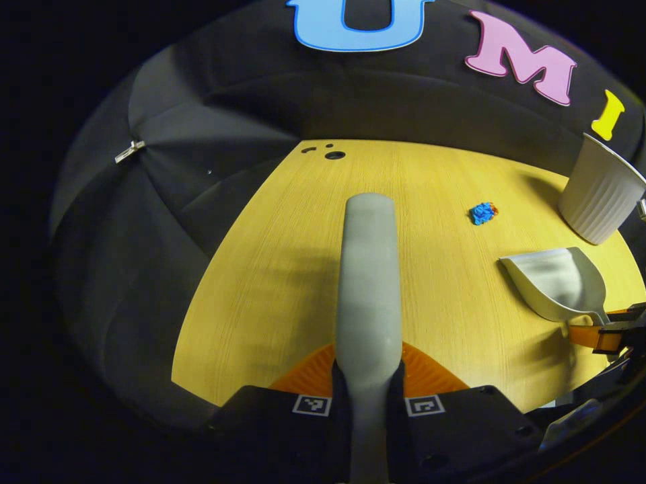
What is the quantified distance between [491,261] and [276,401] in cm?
34.5

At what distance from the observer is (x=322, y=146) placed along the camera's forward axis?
23.12 inches

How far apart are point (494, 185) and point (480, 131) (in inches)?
7.69

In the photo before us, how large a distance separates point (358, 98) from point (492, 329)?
1.953ft

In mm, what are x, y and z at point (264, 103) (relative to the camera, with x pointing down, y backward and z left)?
(-416, -448, 180)

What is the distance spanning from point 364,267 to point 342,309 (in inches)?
1.17

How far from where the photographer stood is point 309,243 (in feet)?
1.106

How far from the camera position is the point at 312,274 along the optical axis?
0.975ft

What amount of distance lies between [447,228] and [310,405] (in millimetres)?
351

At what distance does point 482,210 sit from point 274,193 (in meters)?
0.415

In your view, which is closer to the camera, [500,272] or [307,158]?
[500,272]

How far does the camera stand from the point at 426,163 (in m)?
0.476

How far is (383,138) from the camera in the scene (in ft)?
1.737

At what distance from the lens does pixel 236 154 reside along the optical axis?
54.5 cm

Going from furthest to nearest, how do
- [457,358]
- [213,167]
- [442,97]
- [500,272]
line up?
[213,167] > [442,97] > [500,272] > [457,358]

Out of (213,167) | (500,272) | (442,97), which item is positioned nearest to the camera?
(500,272)

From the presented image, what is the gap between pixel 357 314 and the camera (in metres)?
0.107

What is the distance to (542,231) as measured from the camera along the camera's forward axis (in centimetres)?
27.0

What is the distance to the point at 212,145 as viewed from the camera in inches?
19.26

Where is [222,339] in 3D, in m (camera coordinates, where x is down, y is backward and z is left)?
(0.143, -0.239, 0.142)

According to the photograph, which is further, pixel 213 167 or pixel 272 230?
pixel 213 167

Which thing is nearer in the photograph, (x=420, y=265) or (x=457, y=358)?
(x=457, y=358)

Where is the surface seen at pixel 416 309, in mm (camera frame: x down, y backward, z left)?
(97, -238, -114)
